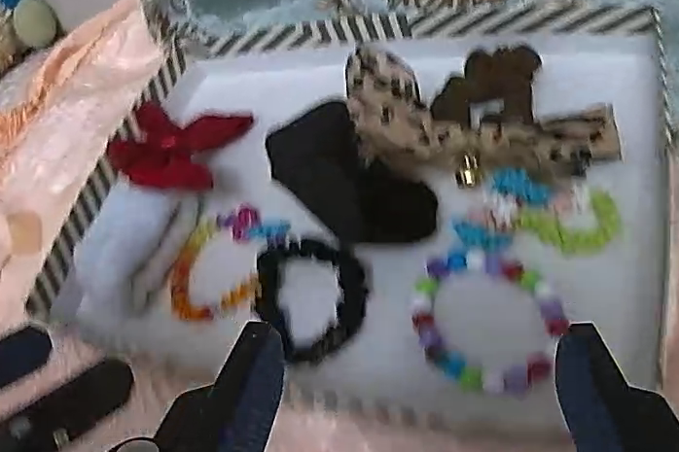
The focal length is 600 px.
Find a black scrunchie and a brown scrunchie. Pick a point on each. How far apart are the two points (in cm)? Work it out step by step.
Black scrunchie: pixel (271, 265), depth ≈ 29.8 cm
Brown scrunchie: pixel (396, 124), depth ≈ 29.8 cm
Difference in the image plane ≈ 9.5 cm
Depth difference = 29.8 - 29.8 = 0.0 cm
Total distance = √(difference in the image plane² + depth difference²) = √(9.5² + 0.0²) = 9.5 cm
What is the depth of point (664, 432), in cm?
7.9
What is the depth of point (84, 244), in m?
0.301
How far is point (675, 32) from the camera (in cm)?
31.0
